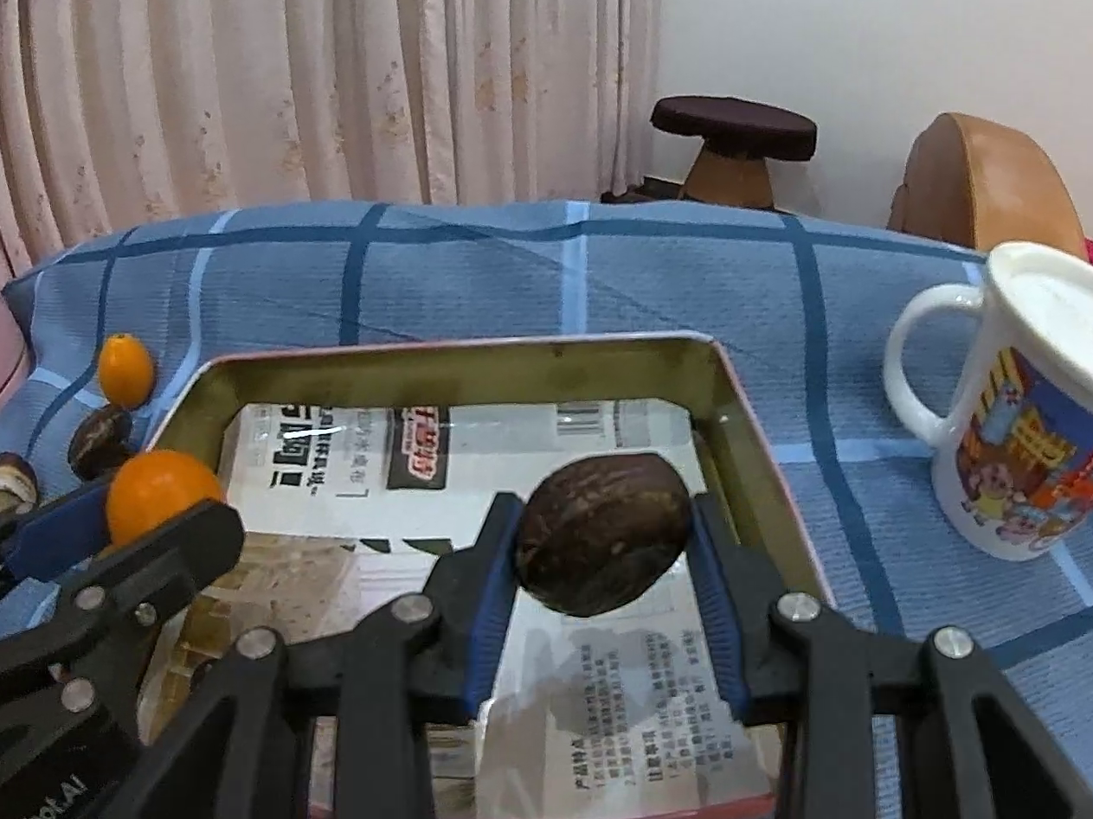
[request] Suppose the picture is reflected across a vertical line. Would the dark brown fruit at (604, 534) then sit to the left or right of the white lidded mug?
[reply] right
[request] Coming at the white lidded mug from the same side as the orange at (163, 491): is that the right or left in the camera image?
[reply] left
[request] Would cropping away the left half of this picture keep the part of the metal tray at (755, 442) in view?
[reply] yes
